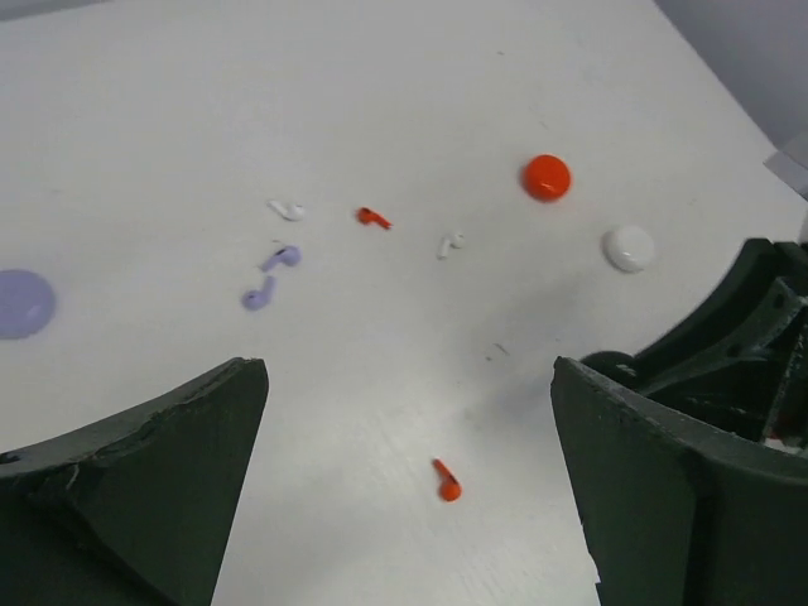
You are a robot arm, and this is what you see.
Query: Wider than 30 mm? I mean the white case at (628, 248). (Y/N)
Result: Y
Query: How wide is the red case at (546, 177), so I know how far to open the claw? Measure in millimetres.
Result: approximately 49 mm
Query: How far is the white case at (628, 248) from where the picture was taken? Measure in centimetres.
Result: approximately 48.7 cm
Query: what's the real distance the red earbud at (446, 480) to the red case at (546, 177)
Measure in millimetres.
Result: approximately 303 mm
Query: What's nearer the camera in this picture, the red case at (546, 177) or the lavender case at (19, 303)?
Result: the lavender case
